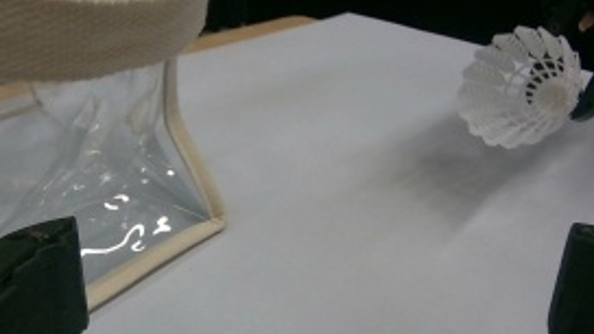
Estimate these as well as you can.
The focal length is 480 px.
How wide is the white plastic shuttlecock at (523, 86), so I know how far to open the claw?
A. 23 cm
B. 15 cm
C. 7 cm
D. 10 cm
C.

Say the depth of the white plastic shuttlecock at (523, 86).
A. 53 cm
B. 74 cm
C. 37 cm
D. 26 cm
D.

